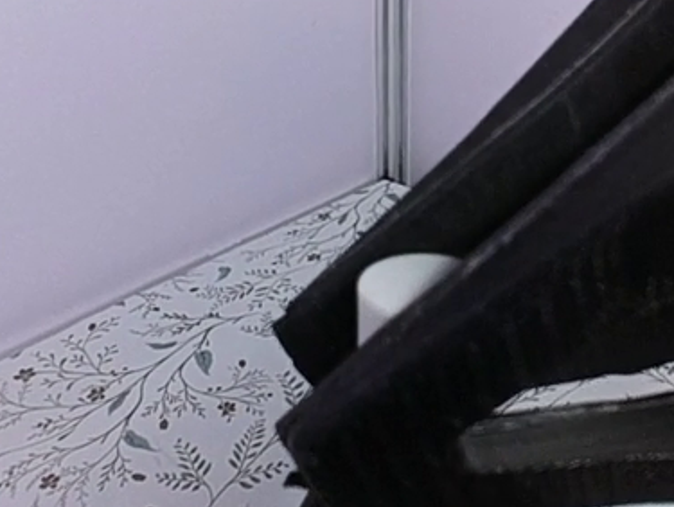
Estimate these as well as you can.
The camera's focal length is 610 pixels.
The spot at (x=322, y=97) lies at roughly seven hundred thirteen millimetres from the camera.
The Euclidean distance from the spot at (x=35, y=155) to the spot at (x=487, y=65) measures five hundred one millimetres.
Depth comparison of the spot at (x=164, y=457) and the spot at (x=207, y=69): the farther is the spot at (x=207, y=69).
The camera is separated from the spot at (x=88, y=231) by five hundred forty-seven millimetres.
